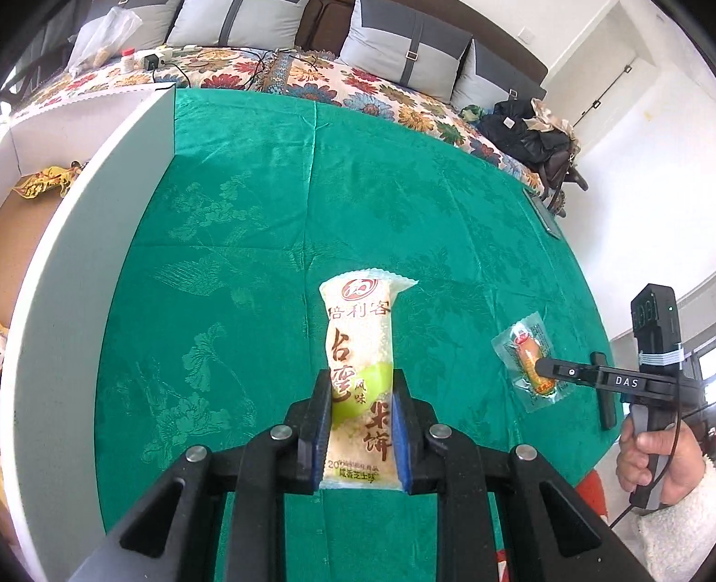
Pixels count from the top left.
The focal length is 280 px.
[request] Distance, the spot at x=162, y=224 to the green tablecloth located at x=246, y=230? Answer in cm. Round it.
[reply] Roughly 9 cm
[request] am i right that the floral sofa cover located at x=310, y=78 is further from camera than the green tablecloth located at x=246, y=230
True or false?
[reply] True
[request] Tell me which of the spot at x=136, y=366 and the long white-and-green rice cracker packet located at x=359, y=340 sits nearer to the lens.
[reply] The long white-and-green rice cracker packet located at x=359, y=340
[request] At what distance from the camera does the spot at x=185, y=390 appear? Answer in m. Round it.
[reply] Roughly 0.17 m
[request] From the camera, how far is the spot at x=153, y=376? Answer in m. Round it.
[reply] Roughly 0.16 m
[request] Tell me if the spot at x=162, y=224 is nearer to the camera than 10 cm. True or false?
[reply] False
